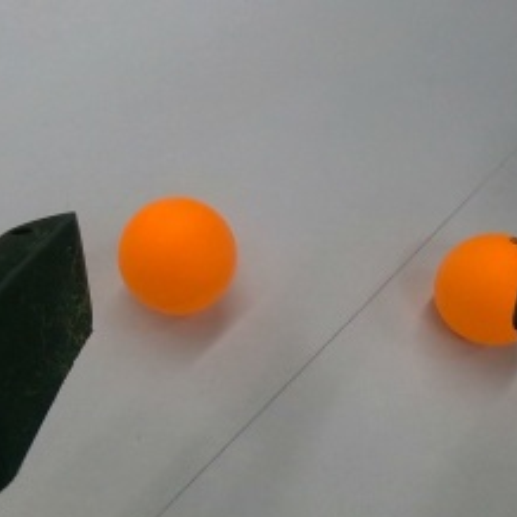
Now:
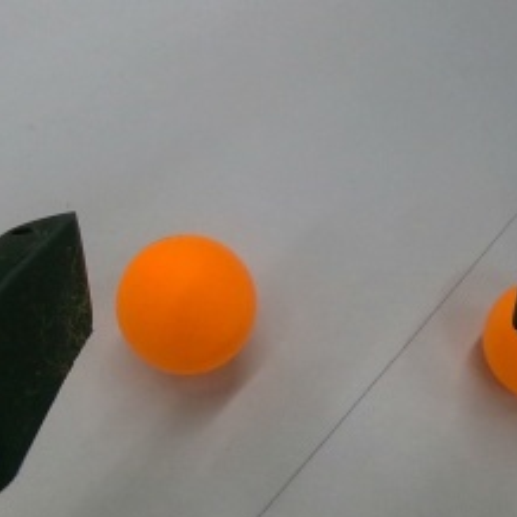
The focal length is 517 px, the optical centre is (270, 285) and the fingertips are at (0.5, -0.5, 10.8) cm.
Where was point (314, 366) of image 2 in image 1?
[288, 315]
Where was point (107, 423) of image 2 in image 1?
[110, 357]
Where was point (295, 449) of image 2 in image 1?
[270, 381]
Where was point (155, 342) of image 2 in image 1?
[151, 289]
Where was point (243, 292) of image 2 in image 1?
[226, 249]
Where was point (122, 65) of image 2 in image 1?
[124, 73]
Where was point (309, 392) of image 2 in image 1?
[284, 335]
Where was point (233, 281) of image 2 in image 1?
[218, 239]
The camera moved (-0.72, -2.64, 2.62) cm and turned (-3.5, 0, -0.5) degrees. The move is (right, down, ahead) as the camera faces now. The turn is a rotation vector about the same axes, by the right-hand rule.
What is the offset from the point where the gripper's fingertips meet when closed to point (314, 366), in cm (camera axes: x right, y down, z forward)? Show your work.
Match in image 1: (288, 315)
Lens distortion: small
With the camera's turn undone = (288, 315) rotated by (3.5, 0, 0.5) degrees = (288, 284)
Parallax in y = 284 - 366 = -82 px
Pixels from centre = 284 - 285 = -1 px
Depth = (focal length · move down - pixels from centre · move ahead) / parallax = (517 · (-2.64) - (-1) · 2.62) / (-82) = (-1364.88 - (-2.62)) / (-82) = -1362.26 / (-82) = 16.6 cm
Right of the camera = (x - centre x) · depth / focal length = (314 - 270) · 16.6 / 517 = 1.4 cm
Down from the camera = (y - centre y) · depth / focal length = (366 - 285) · 16.6 / 517 = 2.6 cm
From the fingertips = (right, down, depth) - fingertips = (1.4, 2.6, 16.6) - (0.5, -0.5, 10.8) = (0.9, 3.1, 5.8) cm
Would the fingertips close on that exact spot? no
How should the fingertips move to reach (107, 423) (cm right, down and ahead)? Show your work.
Match in image 1: (110, 357)
Lens distortion: small
With the camera's turn undone = (110, 357) rotated by (3.5, 0, 0.5) degrees = (111, 324)
Parallax in y = 324 - 423 = -99 px
Pixels from centre = 324 - 285 = 39 px
Depth = (focal length · move down - pixels from centre · move ahead) / parallax = (517 · (-2.64) - 39 · 2.62) / (-99) = (-1364.88 - 102.18) / (-99) = -1467.06 / (-99) = 14.8 cm
Right of the camera = (x - centre x) · depth / focal length = (107 - 270) · 14.8 / 517 = -4.7 cm
Down from the camera = (y - centre y) · depth / focal length = (423 - 285) · 14.8 / 517 = 4.0 cm
From the fingertips = (right, down, depth) - fingertips = (-4.7, 4.0, 14.8) - (0.5, -0.5, 10.8) = (-5.2, 4.5, 4.0) cm
Would the fingertips close on that exact spot? no
